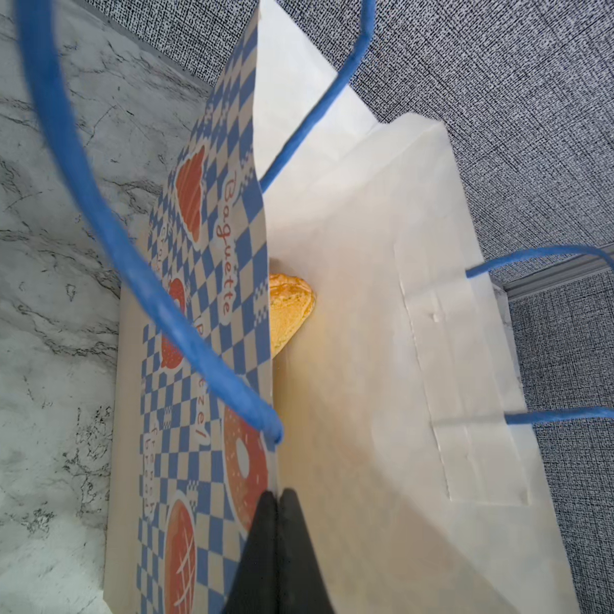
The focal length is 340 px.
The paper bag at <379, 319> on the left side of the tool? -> No
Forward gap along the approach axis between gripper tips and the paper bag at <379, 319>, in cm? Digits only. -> 13.8
